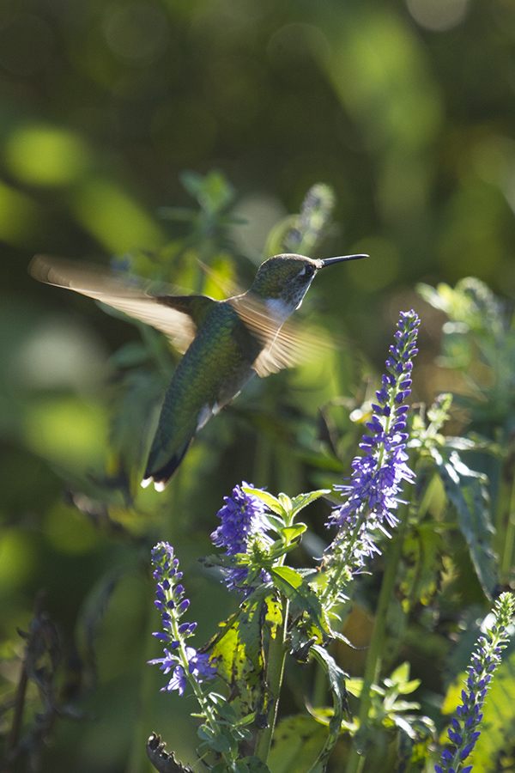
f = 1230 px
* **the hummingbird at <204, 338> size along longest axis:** 104 mm
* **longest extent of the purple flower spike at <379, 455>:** 58 mm
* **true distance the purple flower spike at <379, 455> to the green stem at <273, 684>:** 58 mm
